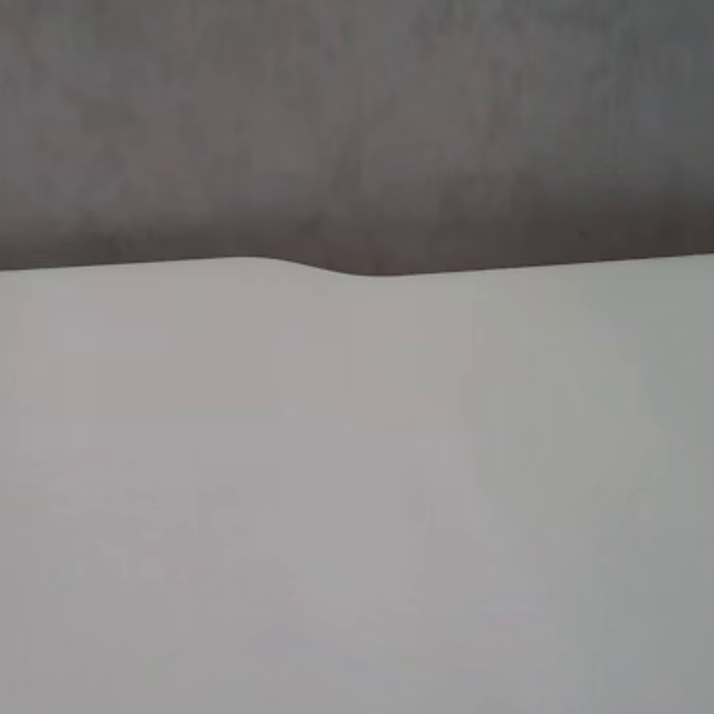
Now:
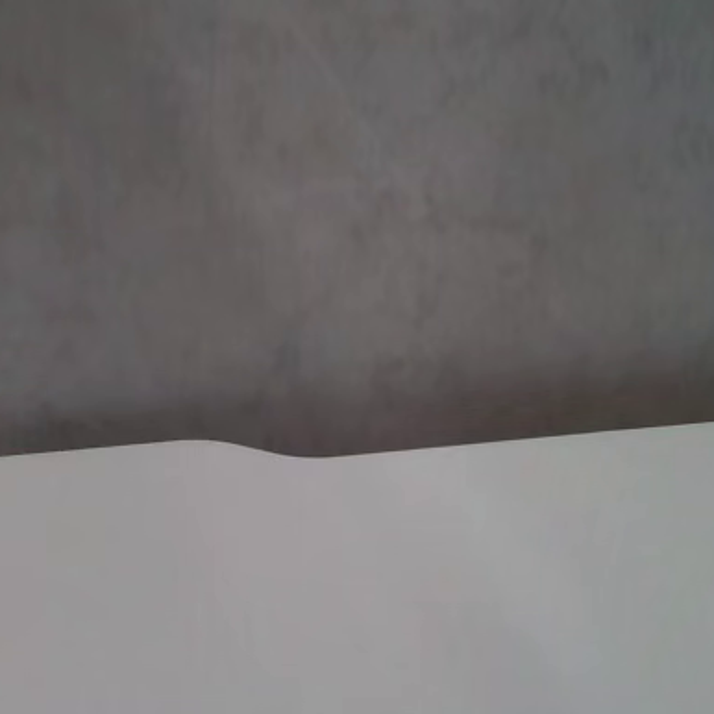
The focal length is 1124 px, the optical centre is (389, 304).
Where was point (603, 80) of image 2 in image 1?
out of view
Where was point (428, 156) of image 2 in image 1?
out of view
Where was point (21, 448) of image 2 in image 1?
[66, 264]
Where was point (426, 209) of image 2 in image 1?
[501, 1]
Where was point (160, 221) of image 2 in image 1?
[204, 10]
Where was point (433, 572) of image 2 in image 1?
[503, 393]
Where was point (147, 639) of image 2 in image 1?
[191, 449]
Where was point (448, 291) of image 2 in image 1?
[525, 98]
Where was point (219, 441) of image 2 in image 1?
[275, 262]
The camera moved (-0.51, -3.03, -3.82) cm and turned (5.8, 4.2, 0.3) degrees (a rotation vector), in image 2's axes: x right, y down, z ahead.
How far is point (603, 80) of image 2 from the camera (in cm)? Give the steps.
In image 1: out of view, so can't triangulate
Estimated depth ~ 46.6 cm
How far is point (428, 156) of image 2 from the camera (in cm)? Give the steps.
In image 1: out of view, so can't triangulate
Estimated depth ~ 45.6 cm
